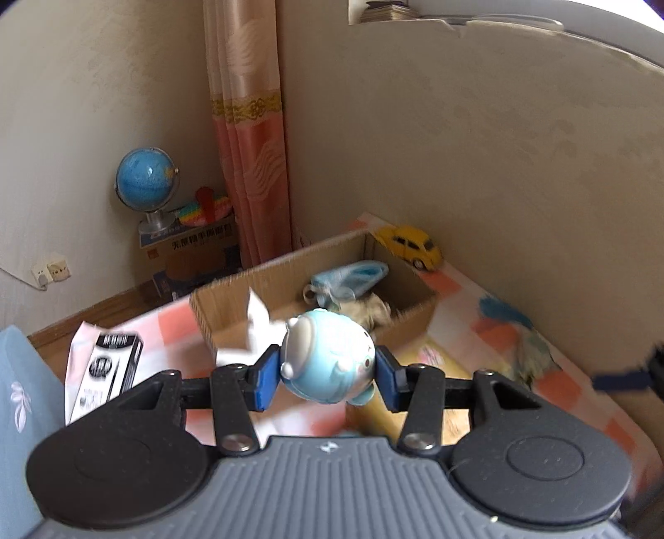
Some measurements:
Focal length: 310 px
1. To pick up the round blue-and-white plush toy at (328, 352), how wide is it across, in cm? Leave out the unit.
4.2
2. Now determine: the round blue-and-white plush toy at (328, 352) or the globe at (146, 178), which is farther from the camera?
globe
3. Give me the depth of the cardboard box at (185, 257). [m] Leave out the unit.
0.926
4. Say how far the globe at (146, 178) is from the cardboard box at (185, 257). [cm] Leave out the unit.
28.7
